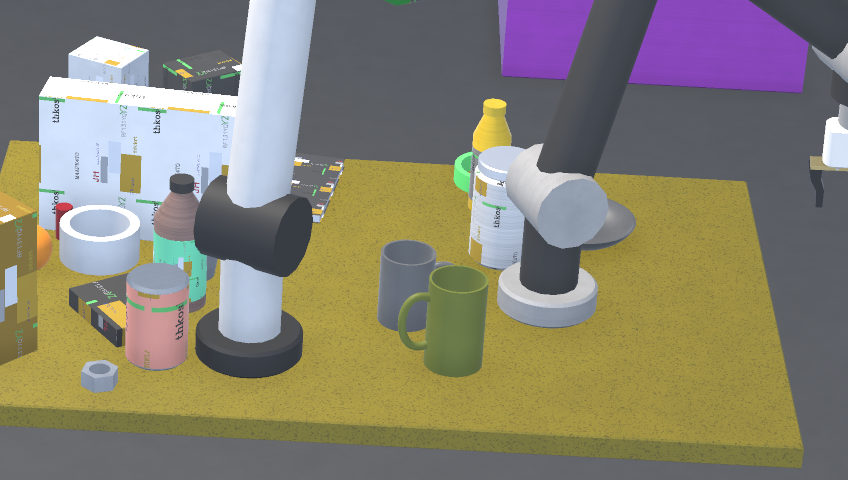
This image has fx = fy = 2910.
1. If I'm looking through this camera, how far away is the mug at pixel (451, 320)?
11.3 ft
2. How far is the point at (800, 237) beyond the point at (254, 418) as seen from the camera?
7.0 ft
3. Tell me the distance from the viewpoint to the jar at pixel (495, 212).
12.1 ft
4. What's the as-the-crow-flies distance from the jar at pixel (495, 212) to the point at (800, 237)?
6.3 ft
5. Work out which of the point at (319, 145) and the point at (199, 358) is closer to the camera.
the point at (199, 358)
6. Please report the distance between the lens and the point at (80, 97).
12.0 ft
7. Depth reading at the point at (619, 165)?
18.8 ft
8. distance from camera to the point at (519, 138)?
19.1 ft
